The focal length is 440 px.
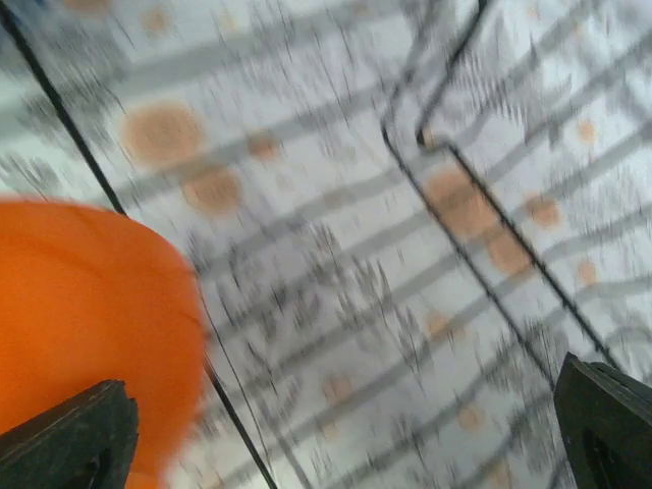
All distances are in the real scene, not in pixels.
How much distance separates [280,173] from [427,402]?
0.142 metres

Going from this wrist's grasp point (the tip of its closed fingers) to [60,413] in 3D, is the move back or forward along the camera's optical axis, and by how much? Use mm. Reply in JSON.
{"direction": "back", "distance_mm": 21}

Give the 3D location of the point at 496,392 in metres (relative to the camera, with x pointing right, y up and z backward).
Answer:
(0.088, -0.076, -0.221)

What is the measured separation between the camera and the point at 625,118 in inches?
12.34

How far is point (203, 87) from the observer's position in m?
0.252

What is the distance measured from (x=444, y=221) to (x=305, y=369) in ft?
0.380

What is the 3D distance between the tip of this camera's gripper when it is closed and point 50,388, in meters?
0.066

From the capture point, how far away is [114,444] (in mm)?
87

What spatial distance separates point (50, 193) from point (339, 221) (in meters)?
0.144

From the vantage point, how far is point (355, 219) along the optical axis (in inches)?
9.49

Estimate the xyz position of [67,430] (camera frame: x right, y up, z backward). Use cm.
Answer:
(-4.3, -3.1, -7.2)

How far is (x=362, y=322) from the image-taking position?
0.221 m

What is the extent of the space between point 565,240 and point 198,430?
231 millimetres

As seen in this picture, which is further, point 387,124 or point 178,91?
point 387,124

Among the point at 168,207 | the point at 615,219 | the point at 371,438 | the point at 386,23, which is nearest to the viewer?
the point at 371,438

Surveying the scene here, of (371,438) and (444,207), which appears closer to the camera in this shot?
(371,438)

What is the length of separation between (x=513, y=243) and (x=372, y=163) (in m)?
0.096

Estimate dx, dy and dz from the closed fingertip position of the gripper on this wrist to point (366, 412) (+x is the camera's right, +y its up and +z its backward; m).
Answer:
(0.015, -0.045, -0.111)

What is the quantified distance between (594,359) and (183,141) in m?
0.257

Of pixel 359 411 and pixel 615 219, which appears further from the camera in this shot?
pixel 615 219

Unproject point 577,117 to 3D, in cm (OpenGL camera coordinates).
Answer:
(17.8, 9.0, -30.4)

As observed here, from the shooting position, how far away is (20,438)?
0.066 m

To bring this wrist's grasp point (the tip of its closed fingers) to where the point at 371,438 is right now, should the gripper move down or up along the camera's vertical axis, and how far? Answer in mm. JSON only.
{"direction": "down", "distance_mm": 56}

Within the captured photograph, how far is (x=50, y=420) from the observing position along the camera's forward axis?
72mm

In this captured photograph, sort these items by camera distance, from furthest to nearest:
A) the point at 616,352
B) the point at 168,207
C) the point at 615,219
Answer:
the point at 615,219 → the point at 616,352 → the point at 168,207

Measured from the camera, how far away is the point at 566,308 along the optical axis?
0.247 m

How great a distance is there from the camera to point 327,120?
26.1 cm
